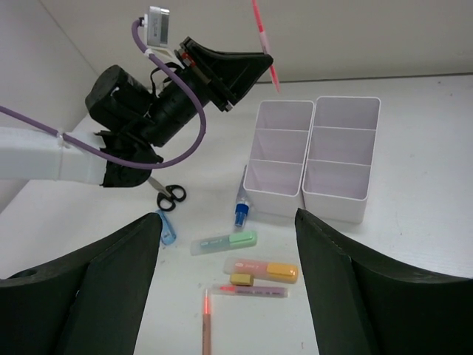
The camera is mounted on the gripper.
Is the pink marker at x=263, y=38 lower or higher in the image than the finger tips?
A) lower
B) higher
B
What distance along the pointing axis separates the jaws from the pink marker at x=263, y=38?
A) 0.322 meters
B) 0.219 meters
A
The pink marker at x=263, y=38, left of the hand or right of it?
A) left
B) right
B
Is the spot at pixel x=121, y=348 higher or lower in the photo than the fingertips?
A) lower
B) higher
A
